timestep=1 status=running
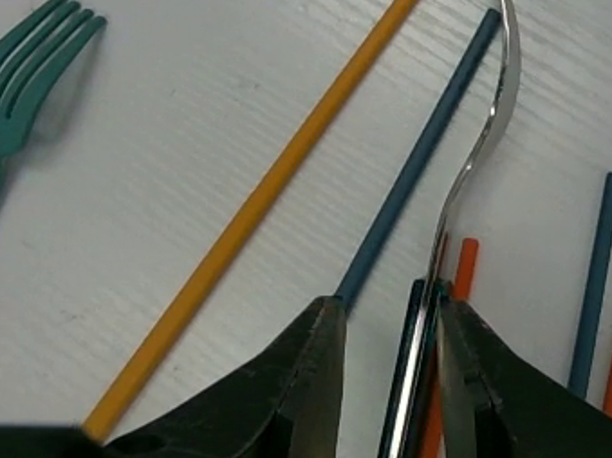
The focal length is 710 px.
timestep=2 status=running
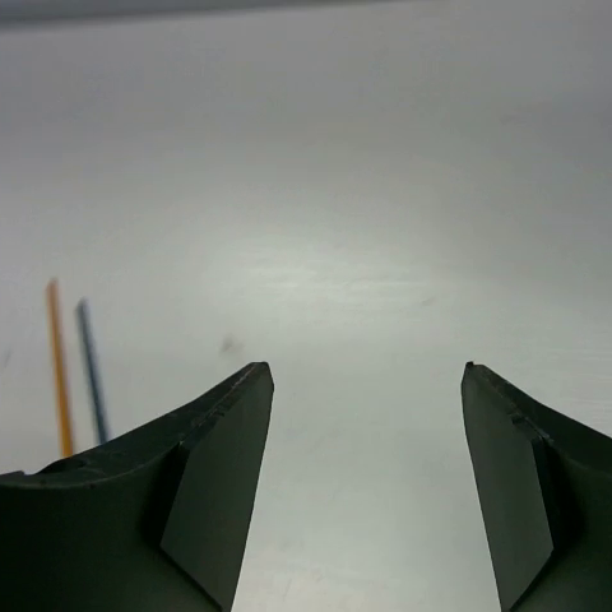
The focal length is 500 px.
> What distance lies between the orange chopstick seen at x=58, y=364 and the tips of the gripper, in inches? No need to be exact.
13
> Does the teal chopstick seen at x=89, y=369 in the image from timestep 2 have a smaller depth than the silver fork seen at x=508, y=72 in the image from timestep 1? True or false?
False
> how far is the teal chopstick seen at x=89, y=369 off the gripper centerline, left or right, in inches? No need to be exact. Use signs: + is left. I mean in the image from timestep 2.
+8
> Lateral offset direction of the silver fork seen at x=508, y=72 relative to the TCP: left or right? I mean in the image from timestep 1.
right
